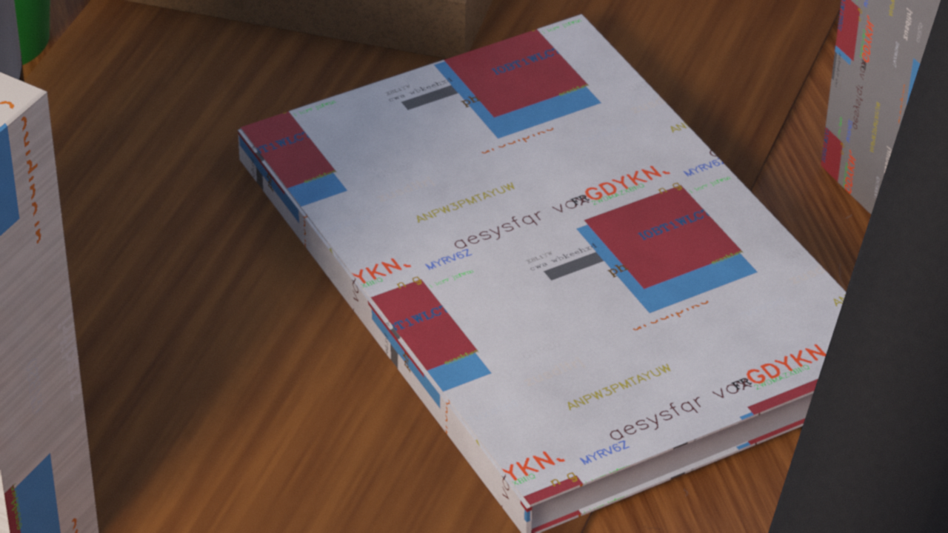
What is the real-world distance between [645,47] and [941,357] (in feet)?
1.78

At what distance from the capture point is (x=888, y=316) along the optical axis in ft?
2.03

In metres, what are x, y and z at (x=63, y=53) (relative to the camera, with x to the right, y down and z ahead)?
(-0.168, -0.087, 1.141)

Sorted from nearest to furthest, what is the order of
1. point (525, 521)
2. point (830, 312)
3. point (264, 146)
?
1. point (525, 521)
2. point (830, 312)
3. point (264, 146)

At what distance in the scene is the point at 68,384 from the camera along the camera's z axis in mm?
888

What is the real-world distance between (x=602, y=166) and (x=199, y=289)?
0.529 ft

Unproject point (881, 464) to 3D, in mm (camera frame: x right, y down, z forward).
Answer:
(93, 45, 637)

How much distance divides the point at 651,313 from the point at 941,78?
0.42 m

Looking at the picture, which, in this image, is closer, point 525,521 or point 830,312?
point 525,521

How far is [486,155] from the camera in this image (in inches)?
42.17

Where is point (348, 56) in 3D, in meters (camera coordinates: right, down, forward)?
(-0.051, -0.086, 1.141)

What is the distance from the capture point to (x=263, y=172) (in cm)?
107.1

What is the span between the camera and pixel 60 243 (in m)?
0.85

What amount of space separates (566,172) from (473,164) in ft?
0.12

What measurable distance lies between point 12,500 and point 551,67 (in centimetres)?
32.7

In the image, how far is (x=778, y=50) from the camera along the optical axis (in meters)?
1.15

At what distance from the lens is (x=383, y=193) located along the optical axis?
3.457 ft

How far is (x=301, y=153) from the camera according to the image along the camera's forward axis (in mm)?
1070

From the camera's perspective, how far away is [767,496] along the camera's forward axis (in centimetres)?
96.6

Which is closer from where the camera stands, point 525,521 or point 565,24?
point 525,521

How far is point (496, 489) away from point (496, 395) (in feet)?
0.12

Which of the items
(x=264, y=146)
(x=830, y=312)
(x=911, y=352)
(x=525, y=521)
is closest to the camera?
(x=911, y=352)
